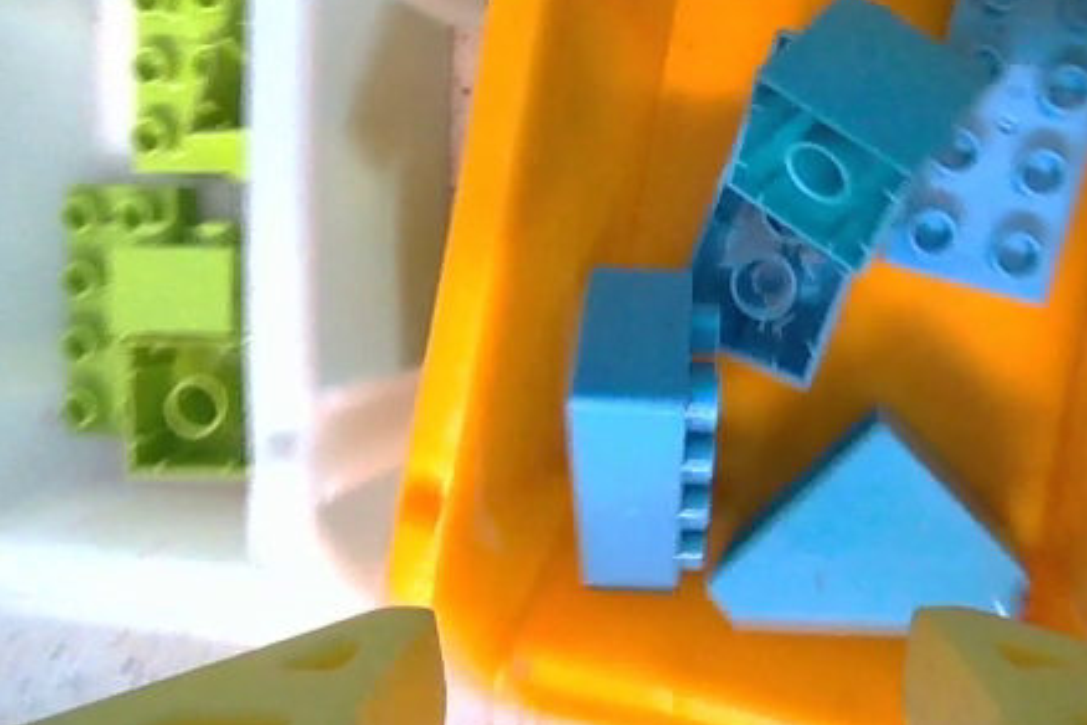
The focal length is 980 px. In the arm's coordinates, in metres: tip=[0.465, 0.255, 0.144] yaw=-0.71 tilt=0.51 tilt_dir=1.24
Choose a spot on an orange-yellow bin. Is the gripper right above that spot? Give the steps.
Orange-yellow bin: pixel (492, 187)
Going straight down, the gripper lands at: (783, 454)
Error right in the picture ≈ -0.037 m
Error up in the picture ≈ 0.052 m
Picture right, in the arm's axes = (cos(yaw), sin(yaw)) = (cos(-0.71), sin(-0.71)) = (0.758, -0.652)
Picture up, in the arm's axes = (-sin(yaw), cos(yaw)) = (0.652, 0.758)
Move = error right × picture right + error up × picture up = -0.037 × (0.758, -0.652) + 0.052 × (0.652, 0.758) = (0.006, 0.064) m
Goal = tip + move = (0.465, 0.255) + (0.006, 0.064) = (0.471, 0.319) m
Distance to move = √(0.006² + 0.064²) = 0.064 m
Lined up (within 0.02 m)? 0.064 ≥ 0.02, so no
